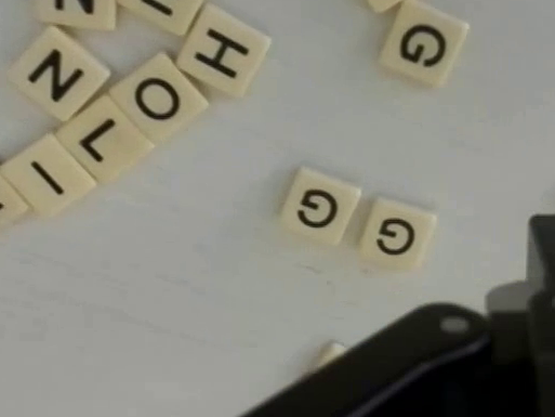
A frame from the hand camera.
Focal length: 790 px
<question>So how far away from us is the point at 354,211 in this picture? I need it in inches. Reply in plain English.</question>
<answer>8.9 inches from the camera.</answer>
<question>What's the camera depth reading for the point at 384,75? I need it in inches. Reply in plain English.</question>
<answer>Maybe 8.2 inches.</answer>
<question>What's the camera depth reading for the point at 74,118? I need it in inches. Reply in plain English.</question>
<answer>Its depth is about 8.7 inches.</answer>
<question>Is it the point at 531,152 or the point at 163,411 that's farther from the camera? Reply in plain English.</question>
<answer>It's the point at 163,411.</answer>
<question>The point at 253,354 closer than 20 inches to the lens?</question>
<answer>Yep.</answer>
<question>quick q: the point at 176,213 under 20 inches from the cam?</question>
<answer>Yep.</answer>
